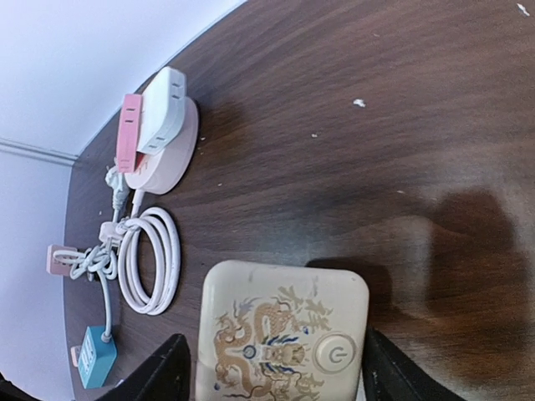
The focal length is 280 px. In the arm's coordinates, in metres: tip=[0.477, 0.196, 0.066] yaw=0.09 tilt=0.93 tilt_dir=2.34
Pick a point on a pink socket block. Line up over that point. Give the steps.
Pink socket block: pixel (130, 112)
Going straight down, the gripper lands at: (276, 350)
Gap right in the image ~ -0.145 m
Gap up in the image ~ 0.157 m
Image right, in the arm's axes = (cos(yaw), sin(yaw)) = (cos(0.09), sin(0.09)) = (0.996, 0.090)
Image up, in the arm's axes = (-sin(yaw), cos(yaw)) = (-0.090, 0.996)
Move = gap right * image right + gap up * image up = -0.145 * (0.996, 0.090) + 0.157 * (-0.090, 0.996) = (-0.159, 0.143) m
Goal = tip + move = (0.477, 0.196) + (-0.159, 0.143) = (0.318, 0.339) m
Distance to move = sqrt((-0.159)**2 + 0.143**2) = 0.214 m
Lined up already (within 0.02 m)? 0.214 >= 0.02, so no
